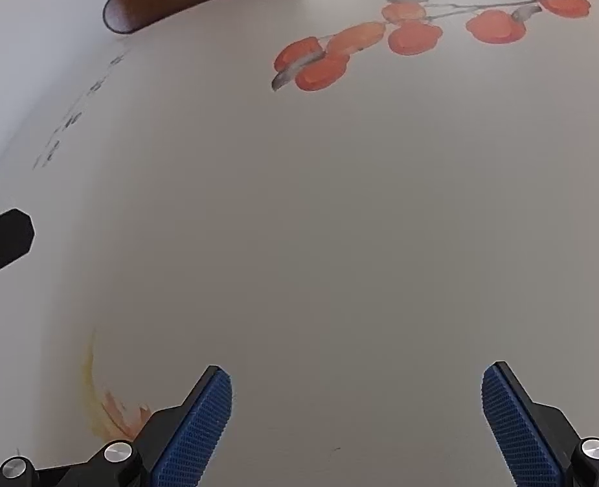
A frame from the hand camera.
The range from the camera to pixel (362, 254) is 220 millimetres.
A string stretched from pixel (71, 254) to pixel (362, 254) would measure 294 millimetres.
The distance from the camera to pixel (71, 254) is 352 millimetres.
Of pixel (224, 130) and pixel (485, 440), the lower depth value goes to pixel (485, 440).
